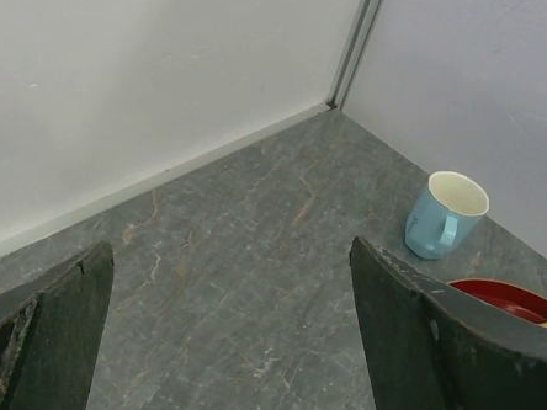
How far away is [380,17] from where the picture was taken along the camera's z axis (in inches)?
33.51

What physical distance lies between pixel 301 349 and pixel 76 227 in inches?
12.84

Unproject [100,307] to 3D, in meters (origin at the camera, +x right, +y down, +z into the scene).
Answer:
(-0.049, 0.029, 0.135)

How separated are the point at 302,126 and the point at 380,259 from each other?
77.0 centimetres

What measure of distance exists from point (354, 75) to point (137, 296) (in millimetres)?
604

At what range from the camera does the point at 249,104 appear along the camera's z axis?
798 millimetres

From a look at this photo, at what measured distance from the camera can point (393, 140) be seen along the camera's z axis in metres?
0.939

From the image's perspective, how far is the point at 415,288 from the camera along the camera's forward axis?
103 mm

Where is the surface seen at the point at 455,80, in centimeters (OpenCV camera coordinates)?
(29.7, -20.4, 80.6)

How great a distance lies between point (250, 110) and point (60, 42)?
0.373m

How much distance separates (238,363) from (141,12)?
16.31 inches

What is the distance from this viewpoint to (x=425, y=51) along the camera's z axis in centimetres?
82.0

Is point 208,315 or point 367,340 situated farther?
point 208,315

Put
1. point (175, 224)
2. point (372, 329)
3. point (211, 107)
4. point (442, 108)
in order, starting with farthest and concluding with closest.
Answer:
point (442, 108) > point (211, 107) > point (175, 224) > point (372, 329)

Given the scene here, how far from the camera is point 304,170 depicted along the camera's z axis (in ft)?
2.607

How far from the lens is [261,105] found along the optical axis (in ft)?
2.704

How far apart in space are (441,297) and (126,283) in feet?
1.740

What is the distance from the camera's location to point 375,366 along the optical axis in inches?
4.95

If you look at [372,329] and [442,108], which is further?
[442,108]

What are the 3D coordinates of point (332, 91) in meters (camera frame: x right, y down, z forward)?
(0.115, -0.226, 0.966)

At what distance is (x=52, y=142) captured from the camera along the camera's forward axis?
1.835 feet

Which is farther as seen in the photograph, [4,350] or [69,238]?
[69,238]

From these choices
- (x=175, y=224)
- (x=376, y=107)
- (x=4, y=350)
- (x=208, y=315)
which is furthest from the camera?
(x=376, y=107)
